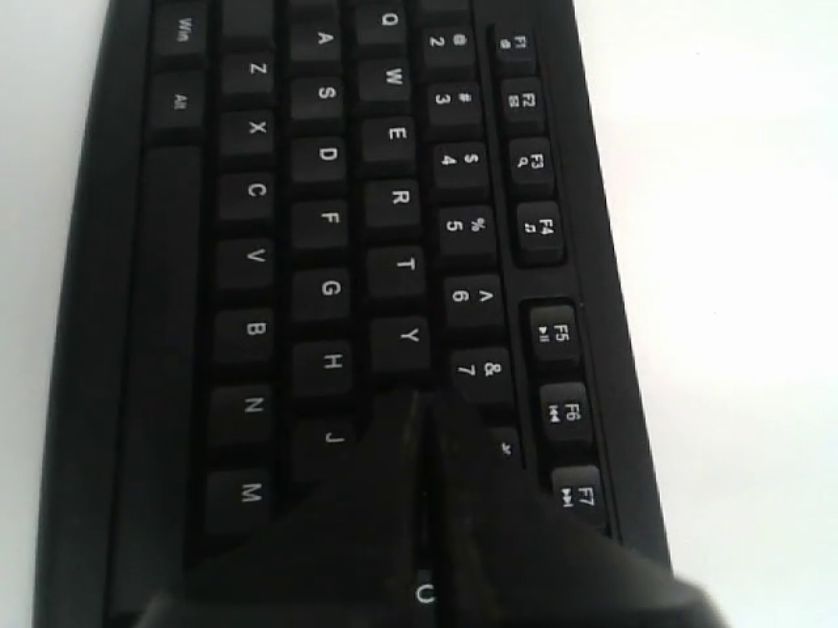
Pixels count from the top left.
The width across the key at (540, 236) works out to 11 mm.
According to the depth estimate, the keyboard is 170 mm from the camera.
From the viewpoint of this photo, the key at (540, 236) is 164 mm away.
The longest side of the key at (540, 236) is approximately 16 mm.
